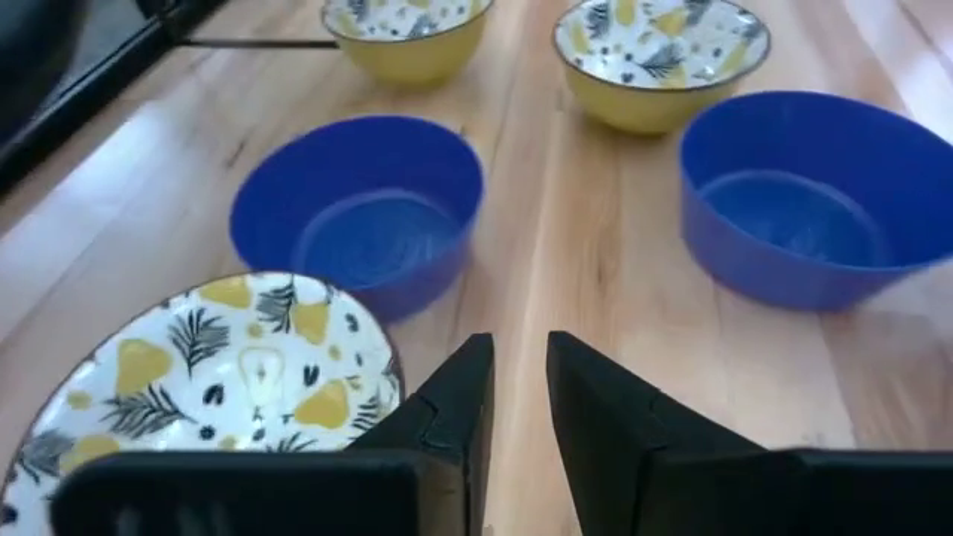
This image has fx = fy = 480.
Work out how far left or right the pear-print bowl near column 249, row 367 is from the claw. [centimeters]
My estimate is 10.0 cm to the left.

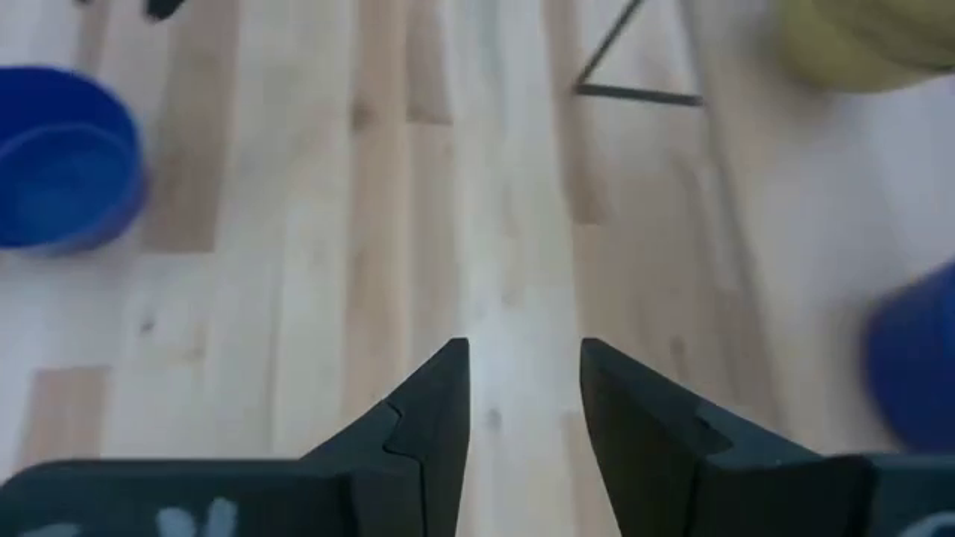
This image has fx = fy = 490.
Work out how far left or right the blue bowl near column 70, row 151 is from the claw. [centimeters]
My estimate is 28.4 cm to the left.

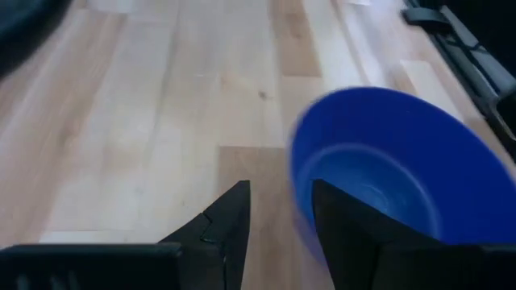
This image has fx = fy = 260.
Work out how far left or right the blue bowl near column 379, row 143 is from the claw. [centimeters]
My estimate is 7.4 cm to the right.

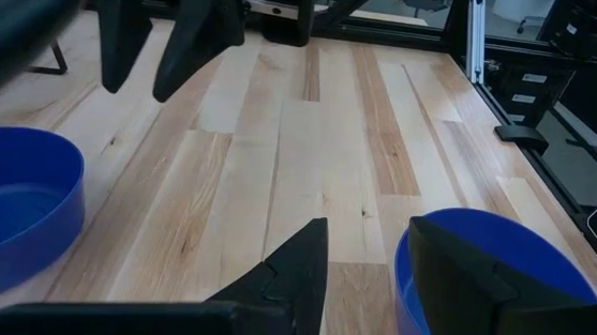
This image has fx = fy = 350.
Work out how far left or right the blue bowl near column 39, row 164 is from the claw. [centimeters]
My estimate is 23.2 cm to the left.

